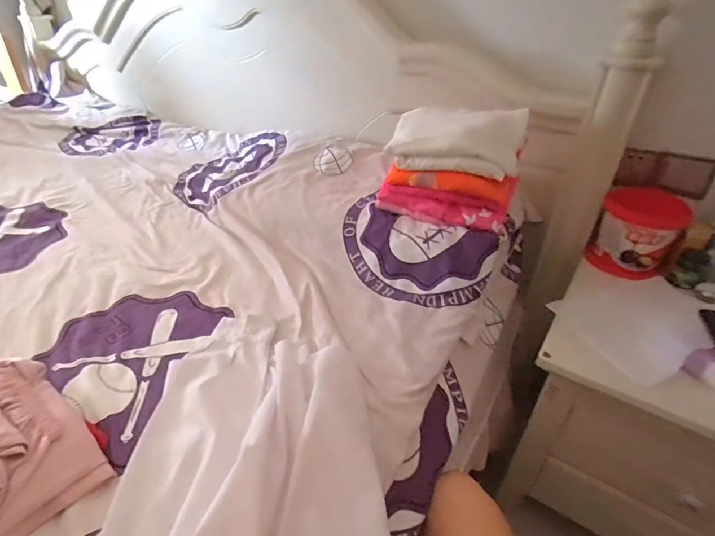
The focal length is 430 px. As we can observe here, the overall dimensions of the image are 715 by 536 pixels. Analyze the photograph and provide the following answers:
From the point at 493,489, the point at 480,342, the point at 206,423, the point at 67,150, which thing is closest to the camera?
the point at 206,423

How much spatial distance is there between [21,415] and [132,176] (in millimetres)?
747

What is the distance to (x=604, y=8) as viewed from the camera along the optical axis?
0.686m

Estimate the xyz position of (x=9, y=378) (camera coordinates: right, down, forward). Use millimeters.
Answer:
(-459, 146, 529)

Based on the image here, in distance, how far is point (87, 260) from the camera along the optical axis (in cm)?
81.9

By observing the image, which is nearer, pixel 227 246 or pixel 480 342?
pixel 480 342

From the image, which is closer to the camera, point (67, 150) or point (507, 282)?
point (507, 282)

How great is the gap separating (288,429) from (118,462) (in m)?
0.211

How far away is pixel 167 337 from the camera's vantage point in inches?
26.63

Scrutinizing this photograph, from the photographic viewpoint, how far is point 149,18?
1184mm

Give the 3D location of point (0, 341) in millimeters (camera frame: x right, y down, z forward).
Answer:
(-580, 119, 649)

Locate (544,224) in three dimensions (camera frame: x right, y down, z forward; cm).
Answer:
(38.4, -9.0, 95.2)

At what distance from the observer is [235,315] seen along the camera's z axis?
722mm

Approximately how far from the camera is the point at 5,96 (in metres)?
1.514

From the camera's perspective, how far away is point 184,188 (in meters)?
1.048

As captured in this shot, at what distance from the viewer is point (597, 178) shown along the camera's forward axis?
844mm

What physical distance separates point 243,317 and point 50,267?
16.91 inches

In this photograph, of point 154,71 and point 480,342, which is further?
point 154,71

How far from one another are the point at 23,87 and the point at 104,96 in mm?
324

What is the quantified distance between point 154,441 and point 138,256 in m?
0.455

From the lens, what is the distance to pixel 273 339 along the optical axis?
67.1cm

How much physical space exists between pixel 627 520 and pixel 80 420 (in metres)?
0.892

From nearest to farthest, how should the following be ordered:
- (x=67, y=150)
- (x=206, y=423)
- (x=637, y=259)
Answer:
1. (x=206, y=423)
2. (x=637, y=259)
3. (x=67, y=150)
